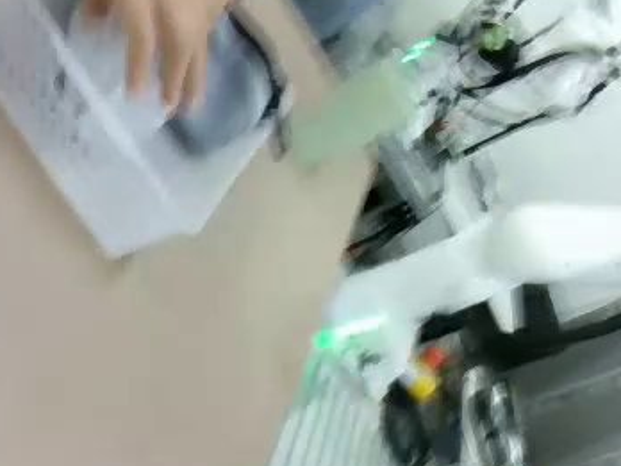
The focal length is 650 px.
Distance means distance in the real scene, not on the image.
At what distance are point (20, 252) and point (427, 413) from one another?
0.98 metres

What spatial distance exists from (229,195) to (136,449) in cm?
29.7

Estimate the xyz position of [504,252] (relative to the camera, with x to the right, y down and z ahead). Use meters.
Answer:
(0.272, 0.024, 0.883)

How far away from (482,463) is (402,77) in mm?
777

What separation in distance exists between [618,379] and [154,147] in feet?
11.97

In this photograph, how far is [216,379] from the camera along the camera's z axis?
1.609 ft

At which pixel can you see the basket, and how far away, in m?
(50, 79), 0.373 m

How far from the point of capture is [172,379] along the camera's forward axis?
1.461ft

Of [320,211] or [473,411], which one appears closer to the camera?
[320,211]

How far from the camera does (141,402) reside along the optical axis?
40.7 centimetres

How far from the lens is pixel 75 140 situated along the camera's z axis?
0.39 m

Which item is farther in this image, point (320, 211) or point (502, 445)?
point (502, 445)

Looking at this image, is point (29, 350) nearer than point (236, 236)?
Yes

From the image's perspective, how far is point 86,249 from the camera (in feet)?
1.38

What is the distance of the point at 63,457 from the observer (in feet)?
1.09

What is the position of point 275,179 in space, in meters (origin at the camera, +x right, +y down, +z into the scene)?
(-0.039, -0.061, 0.731)

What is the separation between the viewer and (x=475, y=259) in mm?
927

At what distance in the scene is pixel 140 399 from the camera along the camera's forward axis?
408 mm
